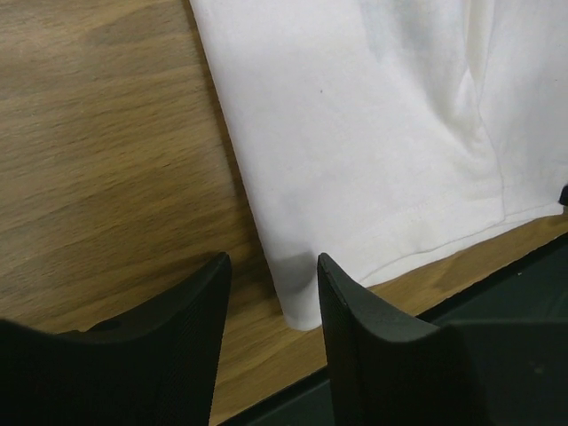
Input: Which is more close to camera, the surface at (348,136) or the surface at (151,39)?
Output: Out of the surface at (348,136) and the surface at (151,39), closest to the camera is the surface at (151,39).
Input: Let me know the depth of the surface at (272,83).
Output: The camera sees the surface at (272,83) at a depth of 0.135 metres.
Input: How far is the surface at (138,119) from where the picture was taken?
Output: The image puts the surface at (138,119) at a depth of 0.122 metres.
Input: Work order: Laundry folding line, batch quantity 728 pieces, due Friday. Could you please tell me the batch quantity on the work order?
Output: 728 pieces
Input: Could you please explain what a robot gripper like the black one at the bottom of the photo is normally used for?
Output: It is normally used for grasping, holding and moving objects.
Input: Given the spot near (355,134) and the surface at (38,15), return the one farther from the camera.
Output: As for the spot near (355,134) and the surface at (38,15), the farther away is the spot near (355,134).
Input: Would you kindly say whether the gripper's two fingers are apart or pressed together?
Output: The two fingers are apart.
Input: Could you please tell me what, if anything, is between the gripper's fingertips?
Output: A corner of the white fabric is between the fingertips.
